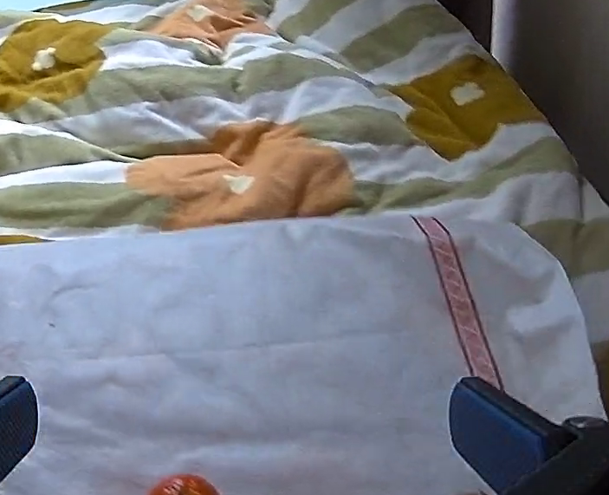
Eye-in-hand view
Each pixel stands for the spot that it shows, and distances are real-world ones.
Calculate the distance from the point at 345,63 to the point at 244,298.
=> I get 0.743m.
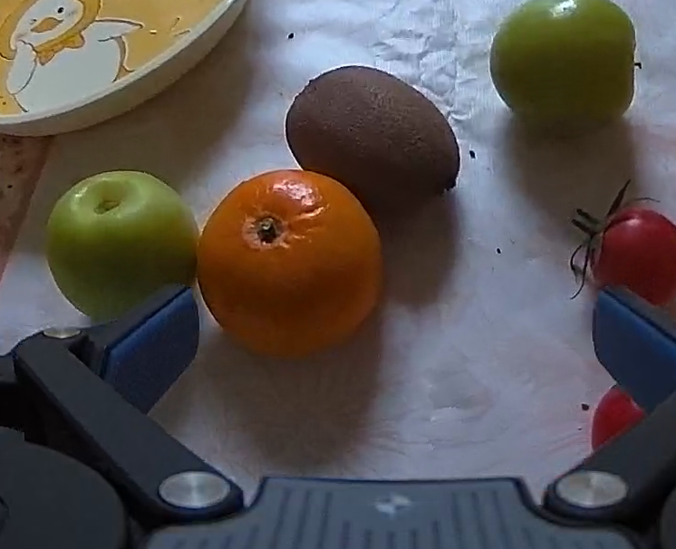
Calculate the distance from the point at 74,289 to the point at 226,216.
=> I get 0.059m.
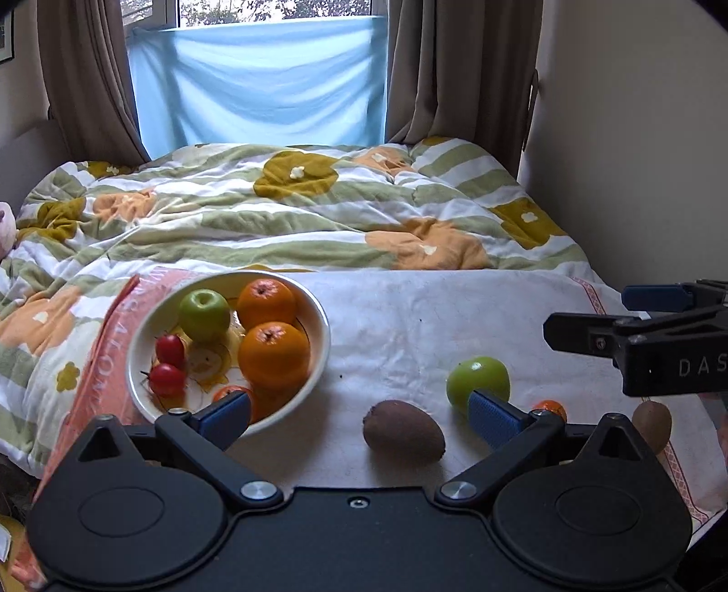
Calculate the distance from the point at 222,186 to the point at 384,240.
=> I get 0.552m.
